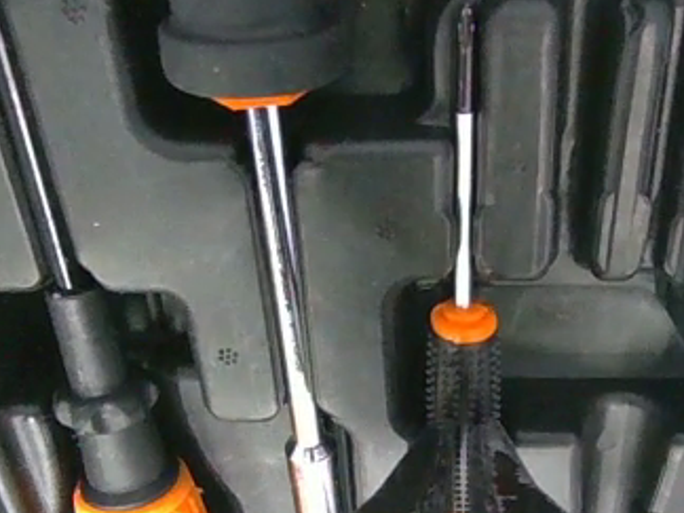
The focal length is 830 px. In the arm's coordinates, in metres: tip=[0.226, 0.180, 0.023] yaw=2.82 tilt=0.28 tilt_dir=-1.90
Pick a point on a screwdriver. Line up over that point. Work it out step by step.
Screwdriver: pixel (140, 505)
Where the gripper would land: (459, 436)
Error right in the image ~ -0.058 m
Error up in the image ~ -0.012 m
Image right, in the arm's axes = (cos(yaw), sin(yaw)) = (cos(2.82), sin(2.82)) = (-0.949, 0.316)
Image up, in the arm's axes = (-sin(yaw), cos(yaw)) = (-0.316, -0.949)
Move = error right * image right + error up * image up = -0.058 * (-0.949, 0.316) + (-0.012) * (-0.316, -0.949) = (0.059, -0.007) m
Goal = tip + move = (0.226, 0.180) + (0.059, -0.007) = (0.285, 0.173) m
Length of the move = sqrt(0.059**2 + (-0.007)**2) = 0.059 m
Lined up to begin with (within 0.02 m)? 0.059 >= 0.02, so no
